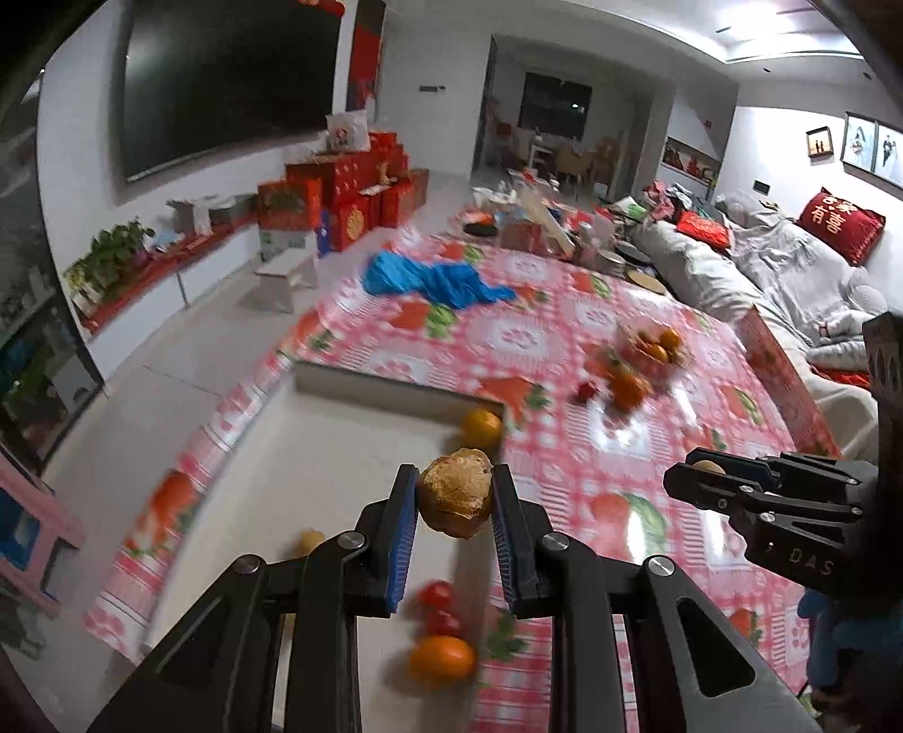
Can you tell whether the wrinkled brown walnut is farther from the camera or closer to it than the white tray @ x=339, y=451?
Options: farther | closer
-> closer
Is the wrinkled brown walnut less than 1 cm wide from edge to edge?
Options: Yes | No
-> No
